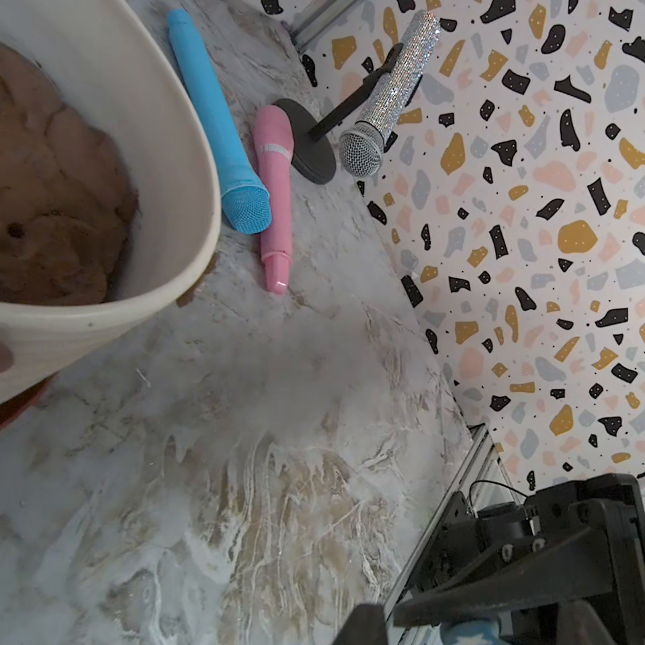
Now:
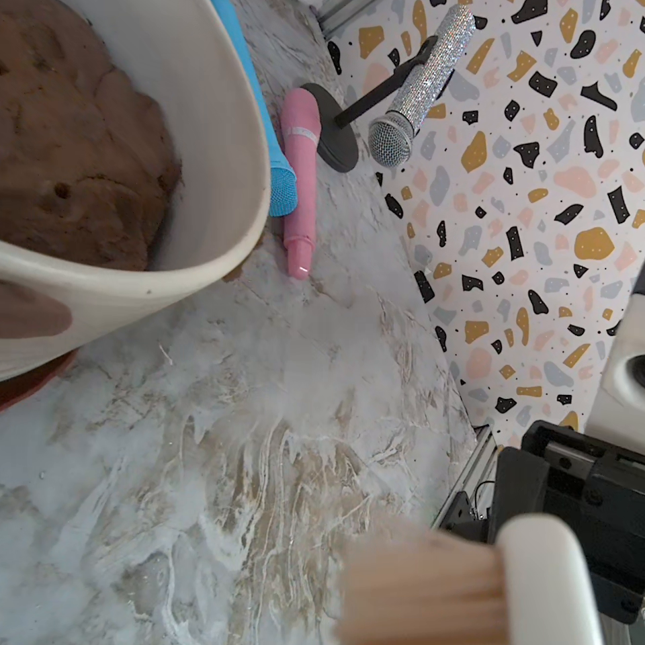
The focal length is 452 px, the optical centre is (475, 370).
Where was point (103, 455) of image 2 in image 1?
[84, 480]
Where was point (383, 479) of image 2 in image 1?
[374, 484]
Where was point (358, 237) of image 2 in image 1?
[339, 247]
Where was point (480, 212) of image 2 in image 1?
[463, 213]
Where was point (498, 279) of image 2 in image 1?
[485, 278]
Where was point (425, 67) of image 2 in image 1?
[392, 75]
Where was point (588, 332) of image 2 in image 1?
[576, 326]
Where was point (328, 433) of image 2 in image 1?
[314, 442]
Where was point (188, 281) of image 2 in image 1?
[132, 311]
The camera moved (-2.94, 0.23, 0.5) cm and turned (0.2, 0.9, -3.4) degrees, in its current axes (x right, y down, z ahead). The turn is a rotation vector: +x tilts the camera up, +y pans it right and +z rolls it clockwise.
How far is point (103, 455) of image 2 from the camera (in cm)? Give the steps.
Match in image 1: (84, 480)
Lens distortion: small, but non-square pixels can throw off triangulation
Depth ≈ 28.9 cm
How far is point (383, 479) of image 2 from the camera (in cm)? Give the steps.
Match in image 1: (374, 484)
Lens distortion: small, but non-square pixels can throw off triangulation
Depth ≈ 55.1 cm
